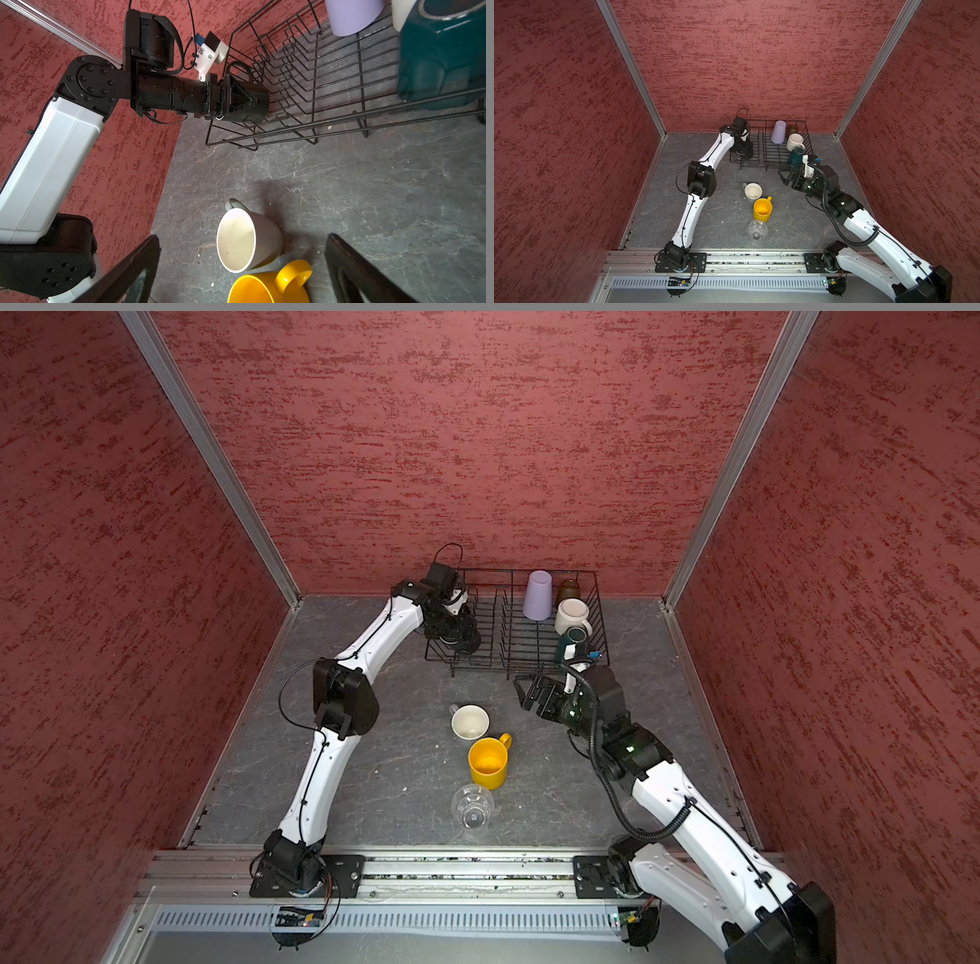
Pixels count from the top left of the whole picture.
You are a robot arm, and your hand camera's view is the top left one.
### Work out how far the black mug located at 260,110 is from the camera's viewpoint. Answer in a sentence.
I'd estimate 341mm.

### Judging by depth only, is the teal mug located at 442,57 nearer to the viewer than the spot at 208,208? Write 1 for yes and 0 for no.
1

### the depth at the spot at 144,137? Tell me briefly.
Roughly 758mm from the viewpoint.

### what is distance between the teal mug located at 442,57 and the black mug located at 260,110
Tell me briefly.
Around 235mm, point to point.

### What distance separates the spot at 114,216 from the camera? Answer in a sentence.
I'd estimate 642mm.

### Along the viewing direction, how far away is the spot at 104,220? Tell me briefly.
620mm from the camera.

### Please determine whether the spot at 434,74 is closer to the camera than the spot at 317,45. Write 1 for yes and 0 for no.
1

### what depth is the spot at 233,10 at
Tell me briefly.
Looks like 459mm.

